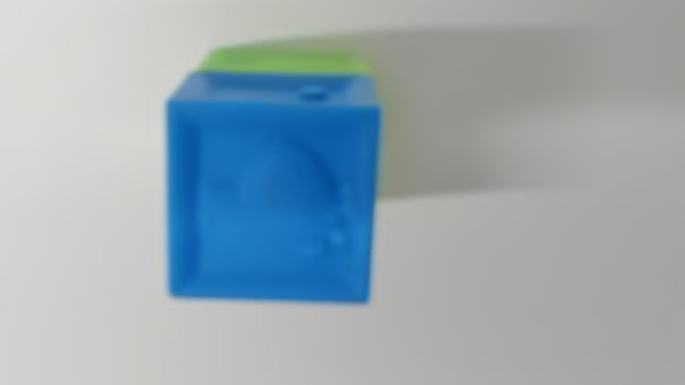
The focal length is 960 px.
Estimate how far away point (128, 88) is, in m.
0.34
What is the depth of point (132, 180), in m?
0.35
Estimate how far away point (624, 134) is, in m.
0.34
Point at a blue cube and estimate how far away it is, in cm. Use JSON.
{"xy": [271, 149], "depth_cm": 24.4}
